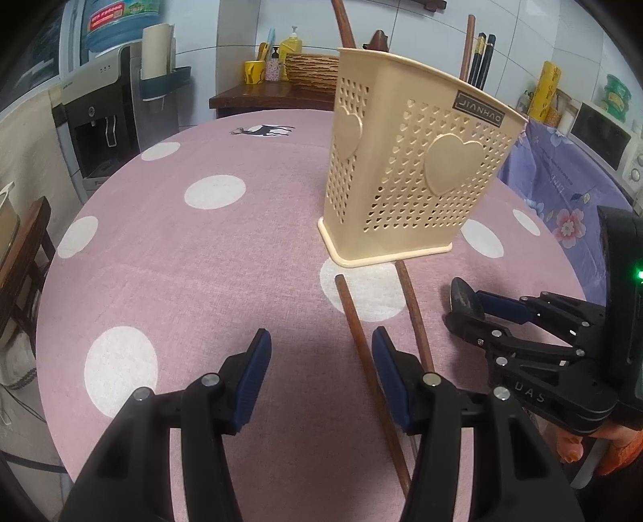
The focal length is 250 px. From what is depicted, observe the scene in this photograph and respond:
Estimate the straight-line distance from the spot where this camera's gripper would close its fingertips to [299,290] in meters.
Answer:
0.053

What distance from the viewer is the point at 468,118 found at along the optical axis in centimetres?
10.8

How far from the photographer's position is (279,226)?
0.217m

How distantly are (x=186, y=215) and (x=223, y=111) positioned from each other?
0.671 m

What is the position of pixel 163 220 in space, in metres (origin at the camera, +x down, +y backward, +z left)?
(-0.050, -0.205, 0.158)

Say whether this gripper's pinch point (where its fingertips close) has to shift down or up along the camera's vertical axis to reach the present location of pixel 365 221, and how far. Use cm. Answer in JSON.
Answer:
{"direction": "up", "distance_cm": 6.8}

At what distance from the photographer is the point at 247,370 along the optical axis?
8.5 centimetres

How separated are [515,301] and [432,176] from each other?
11.8 cm

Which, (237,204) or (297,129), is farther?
(297,129)

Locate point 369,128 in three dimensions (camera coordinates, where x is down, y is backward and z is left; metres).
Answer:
(-0.074, -0.111, -0.025)

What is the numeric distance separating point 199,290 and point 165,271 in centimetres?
4.0

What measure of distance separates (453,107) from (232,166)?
0.262m

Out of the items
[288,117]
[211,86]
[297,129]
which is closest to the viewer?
[297,129]

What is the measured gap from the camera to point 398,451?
0.111 meters

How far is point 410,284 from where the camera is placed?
0.610 feet

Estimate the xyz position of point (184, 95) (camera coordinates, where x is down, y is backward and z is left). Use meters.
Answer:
(-0.611, -0.595, 0.479)

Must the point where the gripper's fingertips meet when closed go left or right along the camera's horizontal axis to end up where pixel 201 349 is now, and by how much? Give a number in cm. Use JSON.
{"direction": "left", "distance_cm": 7.6}

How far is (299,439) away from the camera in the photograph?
0.371 feet

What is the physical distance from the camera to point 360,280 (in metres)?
0.190

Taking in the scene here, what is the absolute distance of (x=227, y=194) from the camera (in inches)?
9.45

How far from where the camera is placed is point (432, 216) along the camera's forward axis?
0.178 m

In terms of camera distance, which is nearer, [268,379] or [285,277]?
[268,379]

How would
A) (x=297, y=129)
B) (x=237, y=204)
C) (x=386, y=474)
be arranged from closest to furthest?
(x=386, y=474) < (x=237, y=204) < (x=297, y=129)

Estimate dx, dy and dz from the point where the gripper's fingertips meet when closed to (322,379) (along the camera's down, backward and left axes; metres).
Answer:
(0.031, -0.008, 0.000)

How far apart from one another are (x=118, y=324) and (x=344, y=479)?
184 millimetres

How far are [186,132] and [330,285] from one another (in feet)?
1.345

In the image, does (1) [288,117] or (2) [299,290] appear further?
(1) [288,117]
